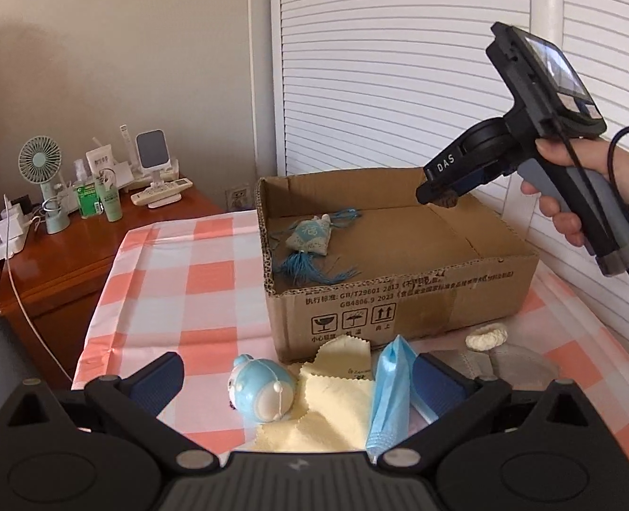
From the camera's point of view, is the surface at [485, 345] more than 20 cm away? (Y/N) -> Y.
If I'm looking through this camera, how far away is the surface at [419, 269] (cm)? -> Looks like 37.2 cm.
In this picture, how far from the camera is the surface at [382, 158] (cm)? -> The depth is 74.8 cm.
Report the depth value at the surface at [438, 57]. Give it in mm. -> Its depth is about 535 mm.
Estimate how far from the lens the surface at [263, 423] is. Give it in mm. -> It's 220 mm away.
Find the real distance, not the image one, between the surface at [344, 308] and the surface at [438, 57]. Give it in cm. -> About 52.4 cm, straight-line.
